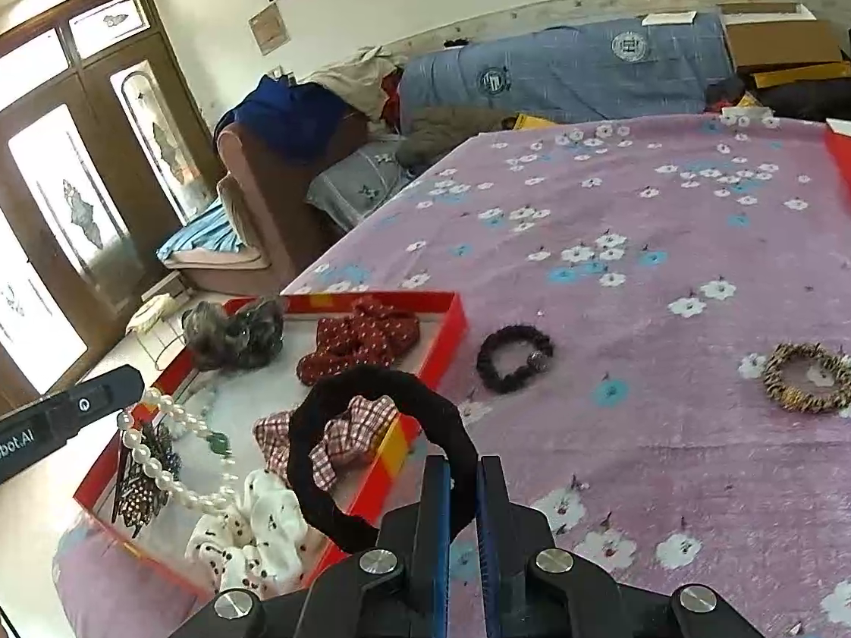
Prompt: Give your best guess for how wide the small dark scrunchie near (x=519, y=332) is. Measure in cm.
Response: ~5.4 centimeters

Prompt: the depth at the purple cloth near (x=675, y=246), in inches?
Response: ~14.3 inches

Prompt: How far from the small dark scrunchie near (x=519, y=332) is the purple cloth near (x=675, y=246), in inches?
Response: ~6.5 inches

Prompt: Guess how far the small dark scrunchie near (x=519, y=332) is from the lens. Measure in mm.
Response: ~328 millimeters

